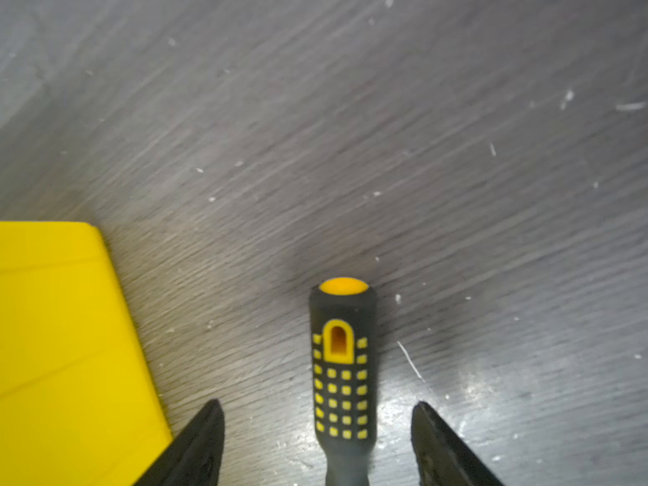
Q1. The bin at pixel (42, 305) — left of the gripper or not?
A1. Yes.

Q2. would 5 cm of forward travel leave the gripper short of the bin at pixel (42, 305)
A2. No.

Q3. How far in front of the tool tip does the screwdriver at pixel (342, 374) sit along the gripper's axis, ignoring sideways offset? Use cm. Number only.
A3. 1.0

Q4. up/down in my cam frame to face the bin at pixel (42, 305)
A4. up

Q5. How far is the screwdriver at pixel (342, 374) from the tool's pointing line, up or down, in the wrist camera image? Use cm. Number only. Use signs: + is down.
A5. -0.5

